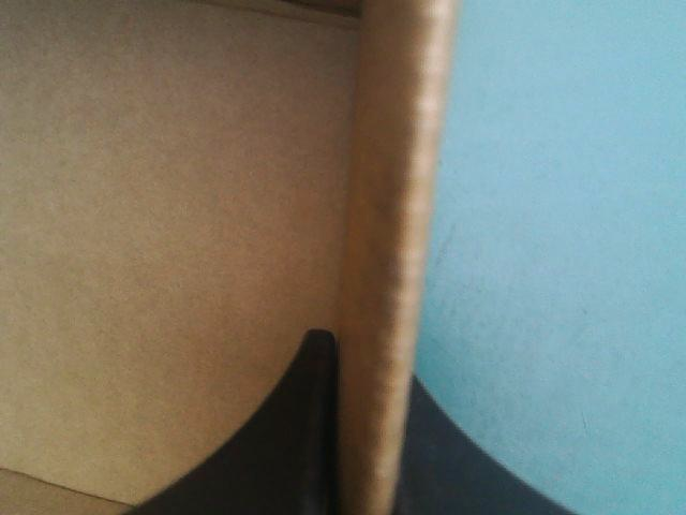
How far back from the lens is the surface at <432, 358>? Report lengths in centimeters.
27.3 centimeters
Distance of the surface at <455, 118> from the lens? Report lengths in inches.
11.4 inches
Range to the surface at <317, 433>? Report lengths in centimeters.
8.0 centimeters
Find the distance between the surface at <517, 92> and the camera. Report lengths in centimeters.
28.7 centimeters
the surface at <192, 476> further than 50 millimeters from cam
yes
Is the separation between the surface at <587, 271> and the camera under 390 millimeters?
yes
